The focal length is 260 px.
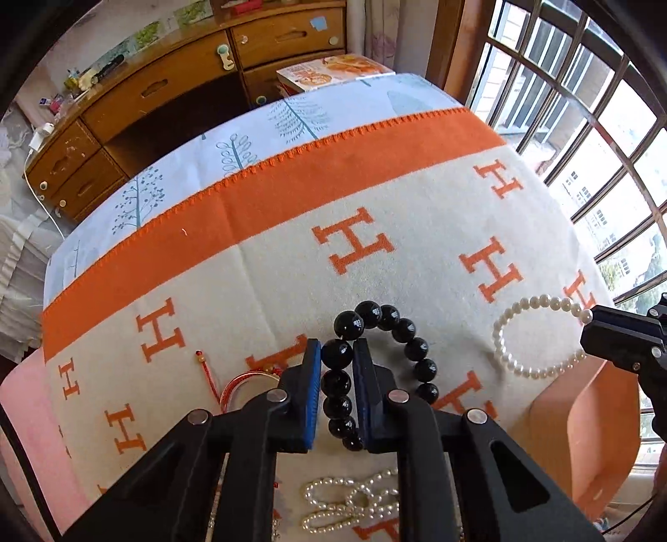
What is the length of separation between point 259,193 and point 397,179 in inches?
4.79

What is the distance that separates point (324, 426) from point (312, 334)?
0.063 metres

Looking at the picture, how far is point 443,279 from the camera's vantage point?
0.175 m

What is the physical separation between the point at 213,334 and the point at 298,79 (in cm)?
56.5

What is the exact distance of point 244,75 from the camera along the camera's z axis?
1.767 ft

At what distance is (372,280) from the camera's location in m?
0.178

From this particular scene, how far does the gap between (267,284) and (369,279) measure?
0.073 meters

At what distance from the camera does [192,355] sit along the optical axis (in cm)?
16.5

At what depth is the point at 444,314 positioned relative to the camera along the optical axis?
16.8cm

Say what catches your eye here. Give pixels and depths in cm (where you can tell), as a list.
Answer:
- black bead bracelet (337, 354)
- blanket (417, 259): 18.2 cm
- barred window (584, 146)
- loose pearl strand (354, 500)
- pearl bracelet (538, 336)

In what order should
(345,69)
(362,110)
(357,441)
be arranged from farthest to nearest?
(345,69) → (362,110) → (357,441)

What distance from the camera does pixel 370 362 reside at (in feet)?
0.330

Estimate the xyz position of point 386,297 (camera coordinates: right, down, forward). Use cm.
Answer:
(3.7, 1.0, 17.3)

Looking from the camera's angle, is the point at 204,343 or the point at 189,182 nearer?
the point at 204,343

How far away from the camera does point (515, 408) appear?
140 mm

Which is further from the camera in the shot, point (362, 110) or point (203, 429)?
point (362, 110)

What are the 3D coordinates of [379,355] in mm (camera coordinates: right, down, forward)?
(31, 47, 161)

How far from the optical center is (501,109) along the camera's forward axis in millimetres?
462
